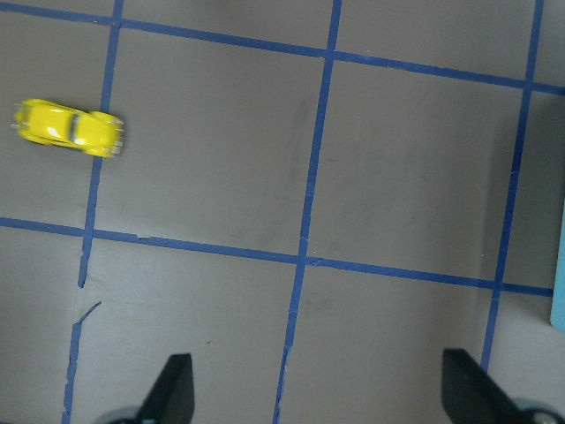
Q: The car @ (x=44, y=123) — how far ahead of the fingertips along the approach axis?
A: 29.3 centimeters.
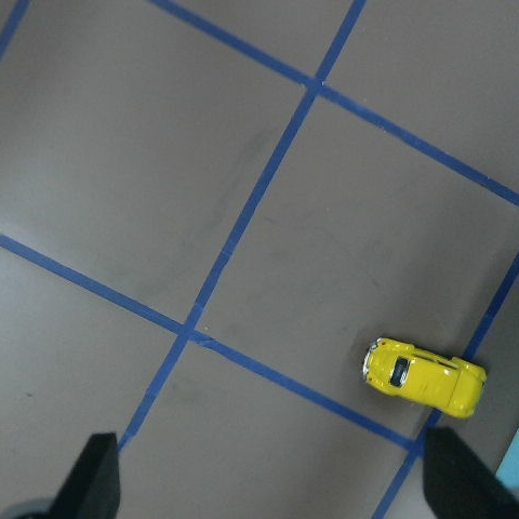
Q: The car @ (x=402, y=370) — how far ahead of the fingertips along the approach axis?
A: 25.4 centimeters.
